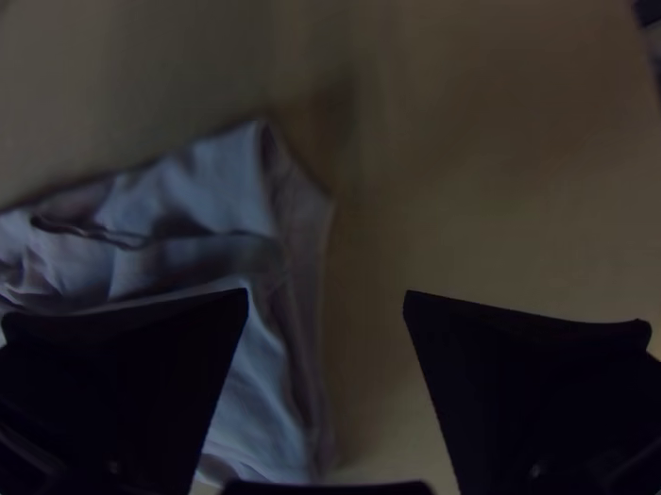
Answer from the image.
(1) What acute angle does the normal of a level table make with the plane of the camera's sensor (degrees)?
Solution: Approximately 80°.
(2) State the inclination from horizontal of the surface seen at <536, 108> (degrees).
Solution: Approximately 0°.
